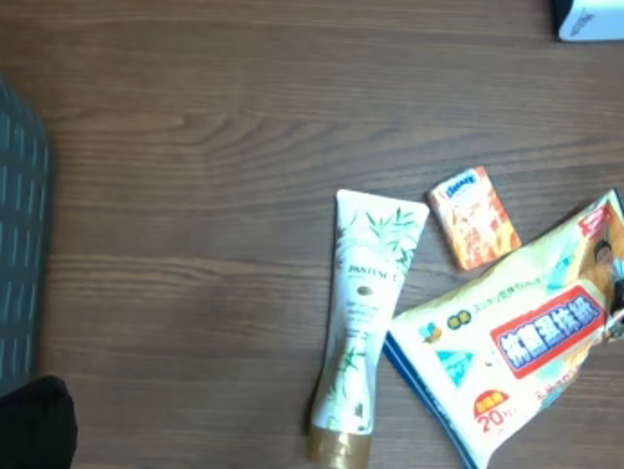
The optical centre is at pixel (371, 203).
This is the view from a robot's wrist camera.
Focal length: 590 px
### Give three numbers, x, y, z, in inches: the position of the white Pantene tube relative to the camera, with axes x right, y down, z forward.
0.2, 0.5, 18.9

